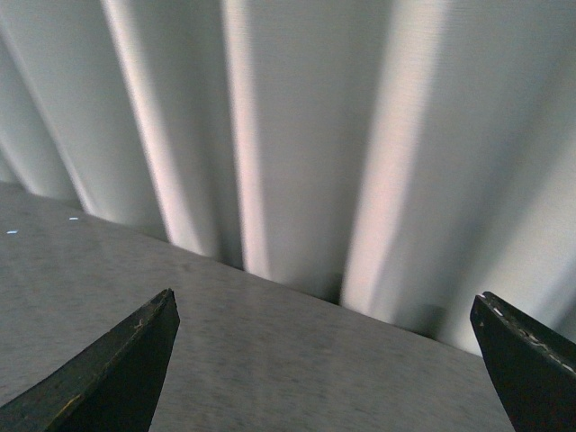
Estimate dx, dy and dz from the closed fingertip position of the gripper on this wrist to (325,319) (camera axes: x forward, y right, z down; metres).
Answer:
(0.297, 0.033, 0.087)

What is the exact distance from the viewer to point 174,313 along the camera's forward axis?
0.324 ft

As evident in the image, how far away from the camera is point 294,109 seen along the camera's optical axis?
0.982 ft

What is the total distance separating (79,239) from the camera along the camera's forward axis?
19.25 inches

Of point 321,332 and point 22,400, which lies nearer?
point 22,400

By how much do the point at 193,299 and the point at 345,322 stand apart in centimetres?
17.6

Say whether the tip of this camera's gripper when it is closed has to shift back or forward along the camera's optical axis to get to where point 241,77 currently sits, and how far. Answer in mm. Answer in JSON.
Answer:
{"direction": "forward", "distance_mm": 168}

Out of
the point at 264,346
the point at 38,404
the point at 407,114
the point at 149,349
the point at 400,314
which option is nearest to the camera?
the point at 38,404

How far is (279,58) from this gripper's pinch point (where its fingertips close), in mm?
219

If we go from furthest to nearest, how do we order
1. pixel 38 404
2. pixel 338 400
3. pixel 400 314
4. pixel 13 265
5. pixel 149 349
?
1. pixel 13 265
2. pixel 400 314
3. pixel 338 400
4. pixel 149 349
5. pixel 38 404

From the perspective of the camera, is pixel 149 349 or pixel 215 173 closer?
pixel 149 349

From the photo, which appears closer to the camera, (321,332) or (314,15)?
(314,15)

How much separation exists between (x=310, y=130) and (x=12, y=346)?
36.4 centimetres

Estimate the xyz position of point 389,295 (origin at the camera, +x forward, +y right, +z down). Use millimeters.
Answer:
(375, 106, 79)

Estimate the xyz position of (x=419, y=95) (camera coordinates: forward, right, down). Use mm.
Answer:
(227, 84, -79)

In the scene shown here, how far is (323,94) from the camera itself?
11.79 inches

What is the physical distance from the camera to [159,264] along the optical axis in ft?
1.512

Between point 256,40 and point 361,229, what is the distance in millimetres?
190

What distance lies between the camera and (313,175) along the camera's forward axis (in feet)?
1.162

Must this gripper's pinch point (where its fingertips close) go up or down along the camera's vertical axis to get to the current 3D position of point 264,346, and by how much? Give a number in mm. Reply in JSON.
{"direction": "down", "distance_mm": 107}

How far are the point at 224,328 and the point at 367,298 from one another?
0.157 meters

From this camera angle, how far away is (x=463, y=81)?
0.232 m

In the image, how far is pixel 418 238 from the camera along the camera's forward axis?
1.076 feet

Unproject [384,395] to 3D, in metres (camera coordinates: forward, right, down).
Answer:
(0.329, 0.089, 0.162)

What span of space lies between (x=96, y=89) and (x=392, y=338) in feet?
1.374

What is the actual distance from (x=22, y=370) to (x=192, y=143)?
273 mm

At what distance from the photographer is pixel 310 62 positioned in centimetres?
27.7
